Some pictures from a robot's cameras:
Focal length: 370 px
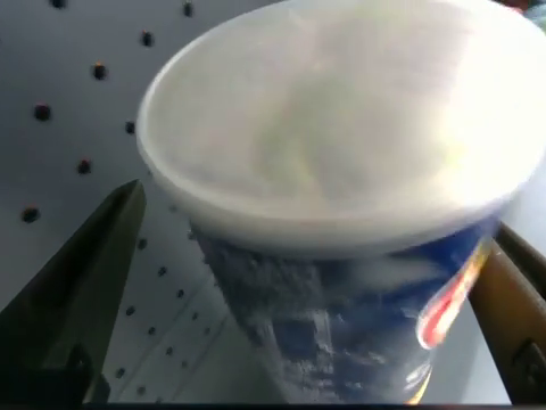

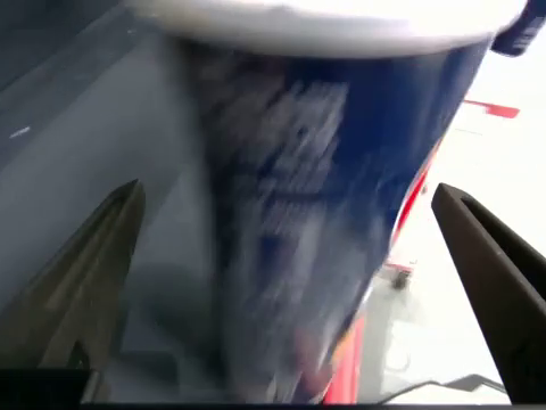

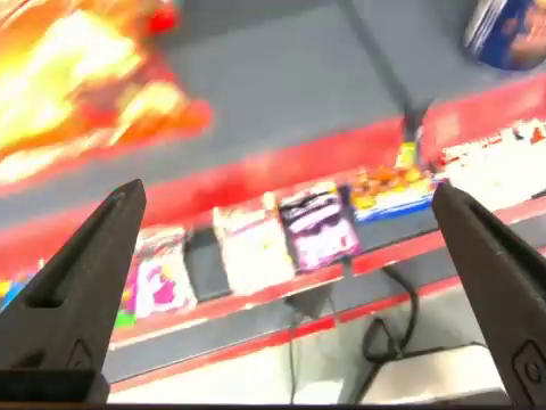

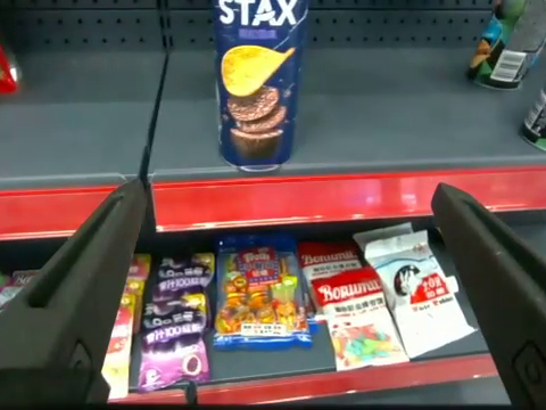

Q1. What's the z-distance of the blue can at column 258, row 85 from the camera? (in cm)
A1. Its depth is about 26.2 centimetres.

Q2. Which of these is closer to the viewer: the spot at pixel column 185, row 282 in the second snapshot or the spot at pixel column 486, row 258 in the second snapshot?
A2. It's the spot at pixel column 486, row 258 in the second snapshot.

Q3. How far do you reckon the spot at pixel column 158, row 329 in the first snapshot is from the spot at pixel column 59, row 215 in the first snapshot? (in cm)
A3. They're about 9.5 centimetres apart.

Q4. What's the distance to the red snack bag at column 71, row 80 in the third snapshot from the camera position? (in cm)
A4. That's 26.0 centimetres.

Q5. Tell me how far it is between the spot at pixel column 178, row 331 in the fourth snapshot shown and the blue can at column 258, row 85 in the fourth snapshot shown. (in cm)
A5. I get 48.8 centimetres.

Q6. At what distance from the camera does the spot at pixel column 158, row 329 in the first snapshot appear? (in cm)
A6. It's about 20.7 centimetres away.

